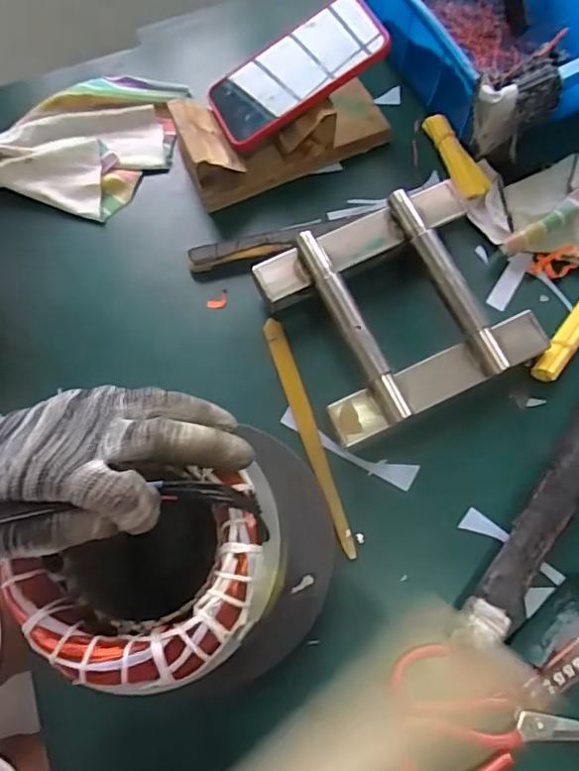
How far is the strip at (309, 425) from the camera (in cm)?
47.6
